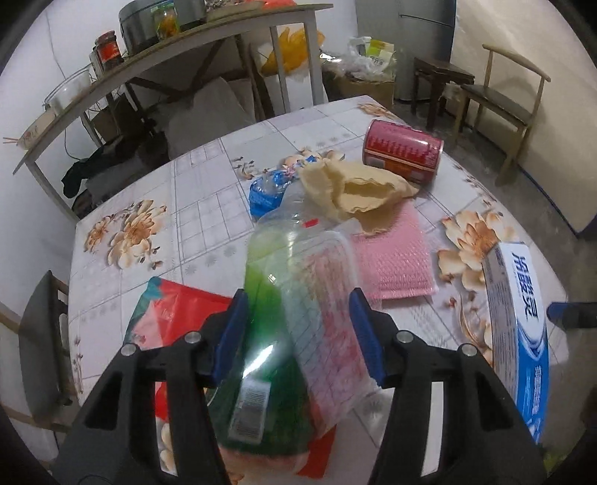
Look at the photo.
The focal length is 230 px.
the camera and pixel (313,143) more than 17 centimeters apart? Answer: Yep
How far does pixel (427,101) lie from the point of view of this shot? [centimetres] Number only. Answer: 128.0
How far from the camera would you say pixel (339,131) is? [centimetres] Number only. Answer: 35.0
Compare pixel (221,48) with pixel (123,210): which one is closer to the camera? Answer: pixel (123,210)
